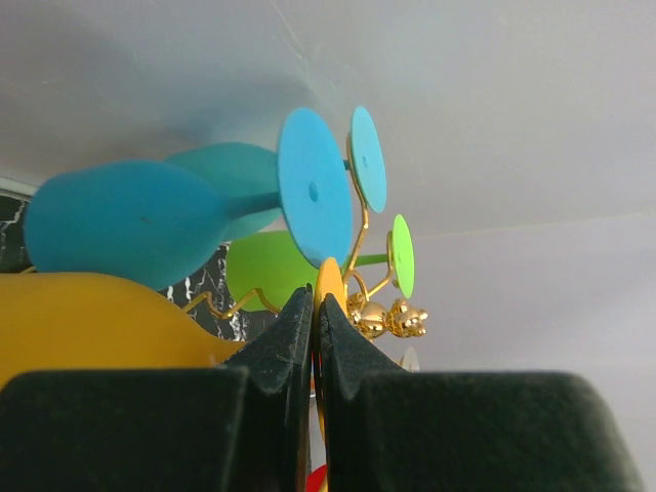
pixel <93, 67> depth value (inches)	9.8
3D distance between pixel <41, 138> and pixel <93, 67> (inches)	4.2
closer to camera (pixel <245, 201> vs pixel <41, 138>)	pixel <245, 201>
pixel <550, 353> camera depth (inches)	27.2
